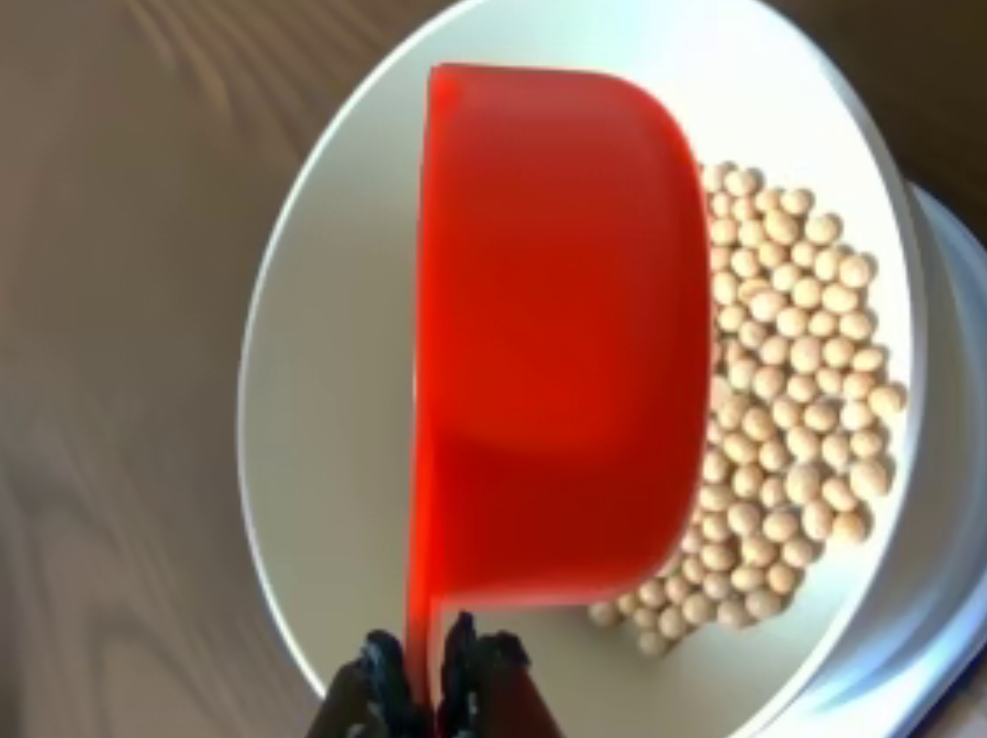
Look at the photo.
In this photo, of the scoop and the bowl, the more distant one is the bowl.
The real-world length of the scoop comes to approximately 51 millimetres.
The Euclidean distance from the bowl @ (638, 19) to the scoop @ (561, 201) measures 145 millimetres.
